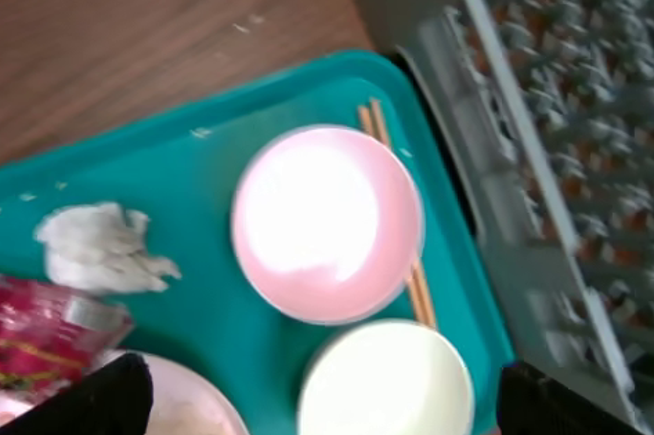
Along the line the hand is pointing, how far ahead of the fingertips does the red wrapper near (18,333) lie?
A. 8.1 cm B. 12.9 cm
B

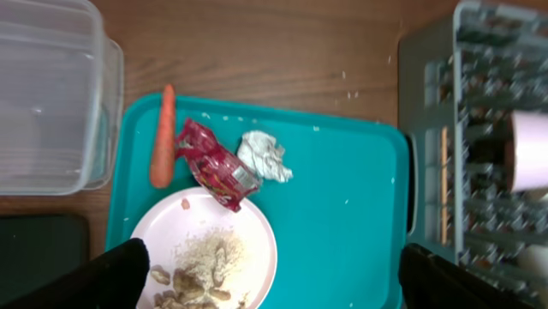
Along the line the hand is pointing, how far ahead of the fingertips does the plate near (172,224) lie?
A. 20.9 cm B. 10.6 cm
A

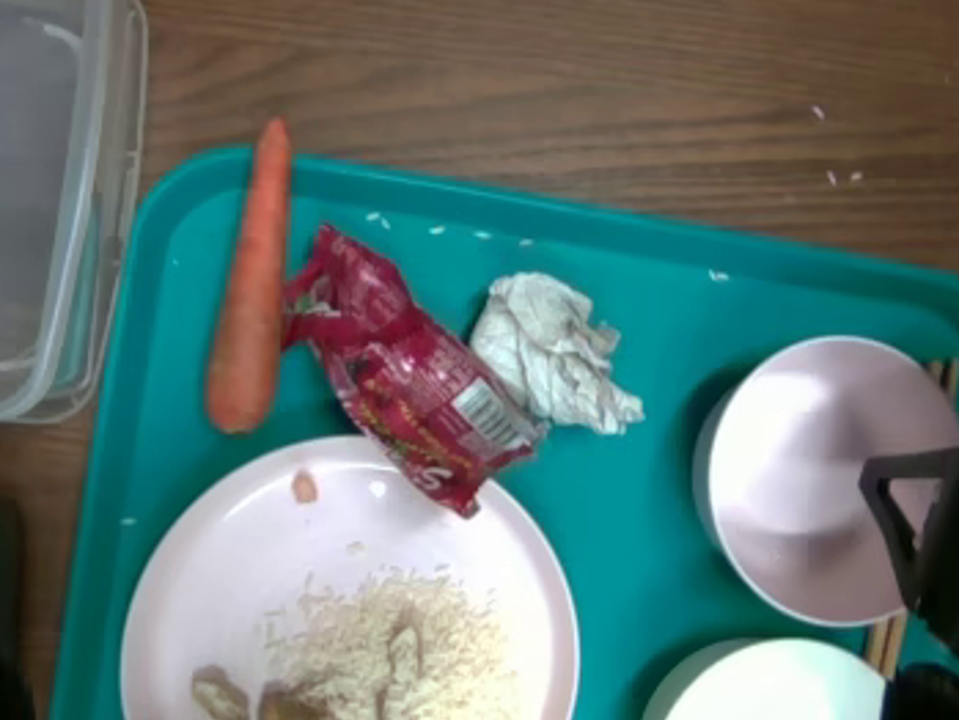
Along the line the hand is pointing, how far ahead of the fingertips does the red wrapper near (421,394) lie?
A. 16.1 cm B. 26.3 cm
B

